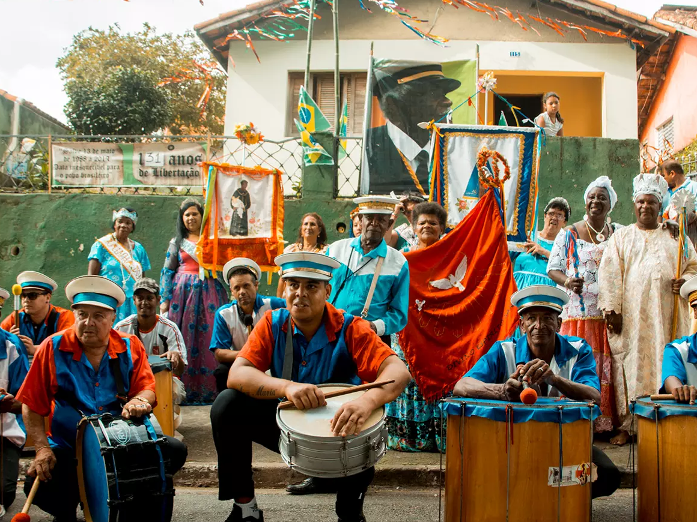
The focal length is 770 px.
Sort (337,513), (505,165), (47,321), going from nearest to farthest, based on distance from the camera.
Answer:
(337,513) < (47,321) < (505,165)

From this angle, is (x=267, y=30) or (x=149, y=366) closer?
(x=149, y=366)

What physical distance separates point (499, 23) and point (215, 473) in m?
11.9

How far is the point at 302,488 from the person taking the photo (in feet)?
17.6

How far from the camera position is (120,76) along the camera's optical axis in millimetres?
15059

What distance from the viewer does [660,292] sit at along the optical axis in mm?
6173

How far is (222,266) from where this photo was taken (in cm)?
856

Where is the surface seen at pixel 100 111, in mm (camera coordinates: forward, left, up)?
(15032, 4828, 2920)

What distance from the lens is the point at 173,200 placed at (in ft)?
33.7

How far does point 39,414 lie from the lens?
4228mm

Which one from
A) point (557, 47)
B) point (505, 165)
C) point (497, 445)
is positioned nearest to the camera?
point (497, 445)

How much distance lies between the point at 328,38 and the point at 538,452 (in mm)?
12628

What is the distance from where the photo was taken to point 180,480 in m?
5.81

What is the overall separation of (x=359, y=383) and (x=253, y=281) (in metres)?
2.12

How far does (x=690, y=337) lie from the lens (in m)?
4.45

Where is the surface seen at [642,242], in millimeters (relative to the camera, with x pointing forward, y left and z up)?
(6348, -2430, 156)

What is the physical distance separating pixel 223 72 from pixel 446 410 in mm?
14290

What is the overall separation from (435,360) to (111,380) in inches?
109

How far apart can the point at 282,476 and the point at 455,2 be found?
11.5 metres

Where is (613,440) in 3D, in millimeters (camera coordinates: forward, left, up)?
(6236, -2146, -1454)

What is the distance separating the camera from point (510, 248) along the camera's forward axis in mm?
7627

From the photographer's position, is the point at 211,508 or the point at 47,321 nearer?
the point at 211,508

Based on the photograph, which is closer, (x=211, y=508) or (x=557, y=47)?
(x=211, y=508)
